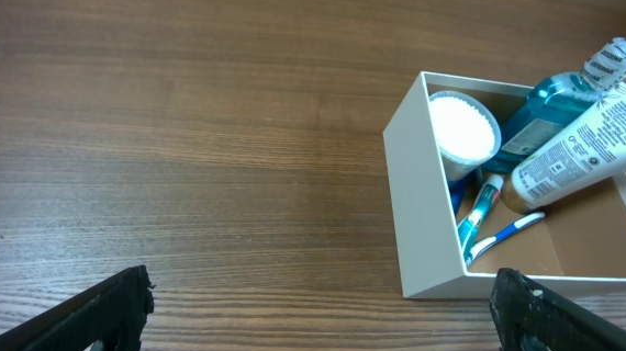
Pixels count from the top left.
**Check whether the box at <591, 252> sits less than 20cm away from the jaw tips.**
no

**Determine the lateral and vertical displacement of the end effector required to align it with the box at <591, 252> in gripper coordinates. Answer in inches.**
right 10in and down 6in

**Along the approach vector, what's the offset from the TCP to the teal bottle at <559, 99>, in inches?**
~9in

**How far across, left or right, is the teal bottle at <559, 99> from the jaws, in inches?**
right 8in

